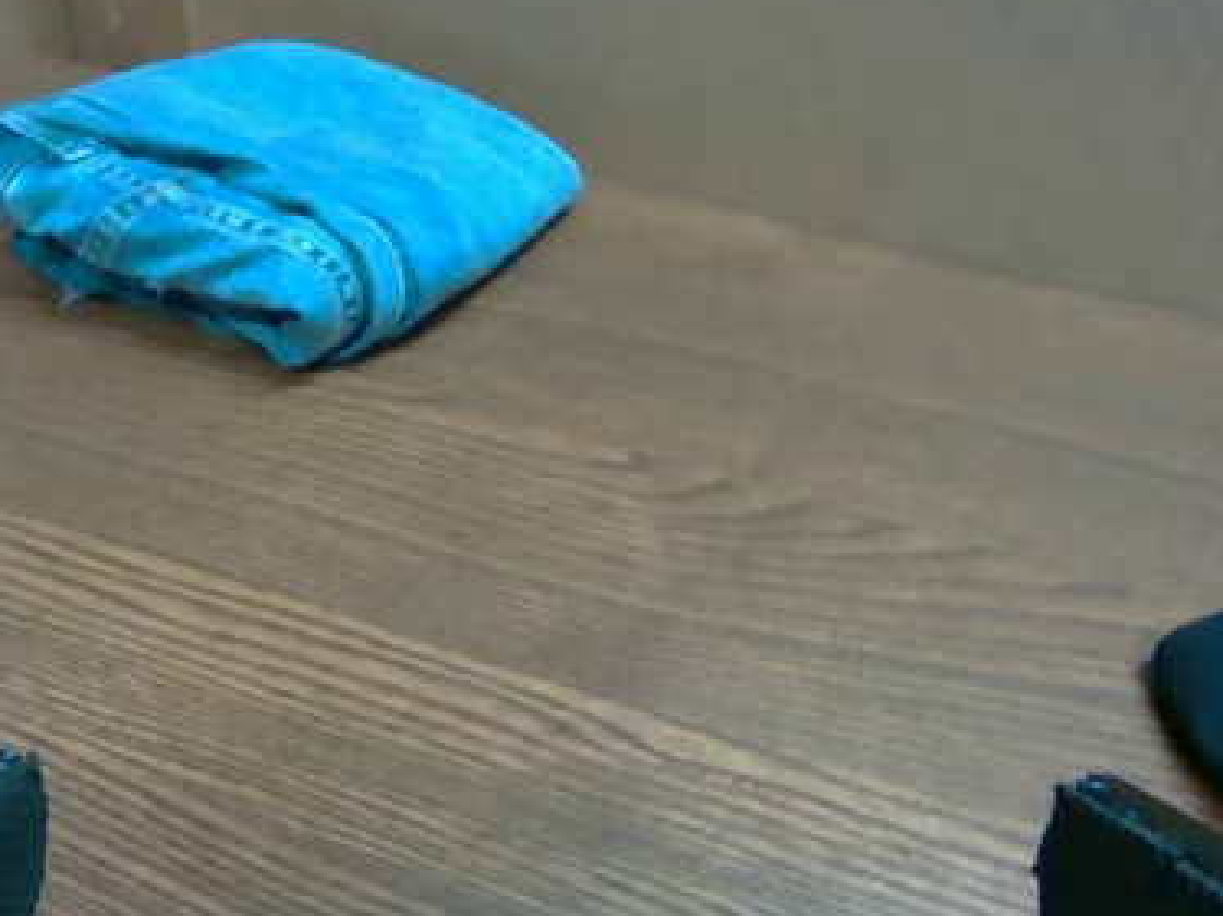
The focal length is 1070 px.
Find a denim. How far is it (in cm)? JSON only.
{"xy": [263, 188], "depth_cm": 42.8}
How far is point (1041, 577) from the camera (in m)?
0.378
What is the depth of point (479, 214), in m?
0.485
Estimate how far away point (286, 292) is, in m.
0.398
